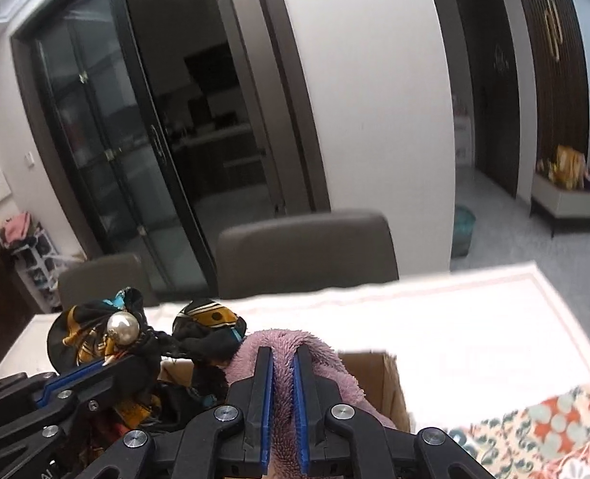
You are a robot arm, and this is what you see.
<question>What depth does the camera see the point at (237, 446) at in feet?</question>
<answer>0.2</answer>
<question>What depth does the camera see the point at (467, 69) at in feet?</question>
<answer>8.1</answer>
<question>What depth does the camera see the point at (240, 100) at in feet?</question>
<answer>10.4</answer>
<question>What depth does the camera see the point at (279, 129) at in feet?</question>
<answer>4.5</answer>
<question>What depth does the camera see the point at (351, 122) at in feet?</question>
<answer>3.7</answer>
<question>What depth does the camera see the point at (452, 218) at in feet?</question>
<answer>4.2</answer>
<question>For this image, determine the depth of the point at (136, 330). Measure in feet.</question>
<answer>0.4</answer>
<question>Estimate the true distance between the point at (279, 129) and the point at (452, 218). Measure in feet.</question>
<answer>3.0</answer>
